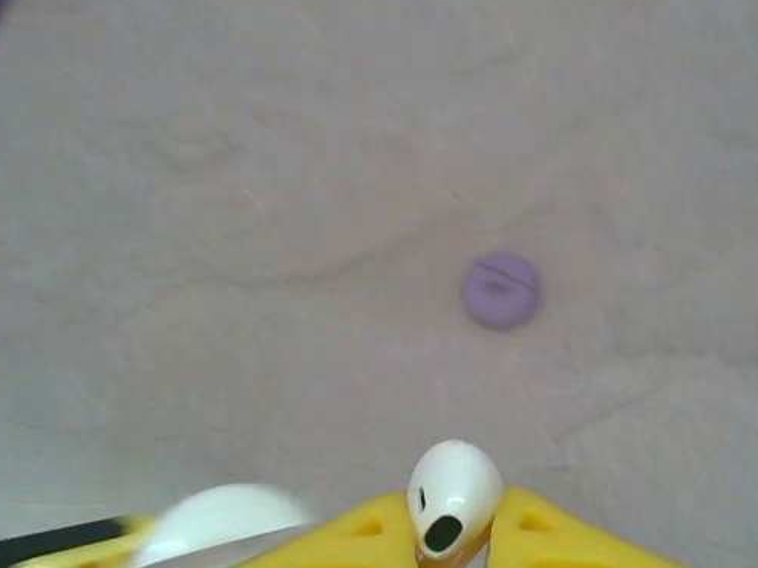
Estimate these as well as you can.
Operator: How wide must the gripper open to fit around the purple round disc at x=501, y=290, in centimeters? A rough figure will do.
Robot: 5
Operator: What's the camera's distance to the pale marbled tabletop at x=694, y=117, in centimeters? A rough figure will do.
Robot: 41
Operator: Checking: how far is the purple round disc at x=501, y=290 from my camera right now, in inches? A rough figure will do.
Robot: 15
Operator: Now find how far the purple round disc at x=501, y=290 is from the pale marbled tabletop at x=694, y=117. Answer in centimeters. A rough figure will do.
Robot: 19
